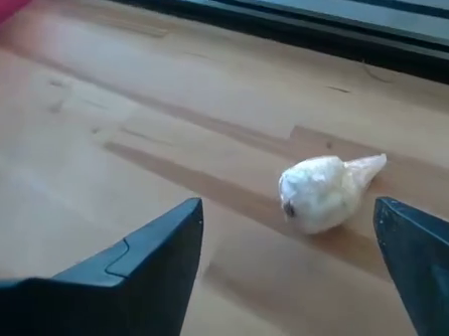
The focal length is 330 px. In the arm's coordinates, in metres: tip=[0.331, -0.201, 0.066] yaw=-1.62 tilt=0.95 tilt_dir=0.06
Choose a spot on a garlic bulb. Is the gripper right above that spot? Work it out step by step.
Garlic bulb: at (323, 192)
Where the gripper would land: (304, 267)
Gap right in the image ≈ 0.012 m
Gap up in the image ≈ 0.026 m
Image right, in the arm's axes = (cos(yaw), sin(yaw)) = (cos(-1.62), sin(-1.62)) = (-0.049, -0.999)
Image up, in the arm's axes = (-sin(yaw), cos(yaw)) = (0.999, -0.049)
Move = gap right * image right + gap up * image up = 0.012 * (-0.049, -0.999) + 0.026 * (0.999, -0.049) = (0.025, -0.013) m
New position = tip + move = (0.331, -0.201) + (0.025, -0.013) = (0.356, -0.214) m
Distance to move = sqrt(0.025^2 + (-0.013)^2) = 0.028 m
Lined up (within 0.02 m)? 0.028 >= 0.02, so no
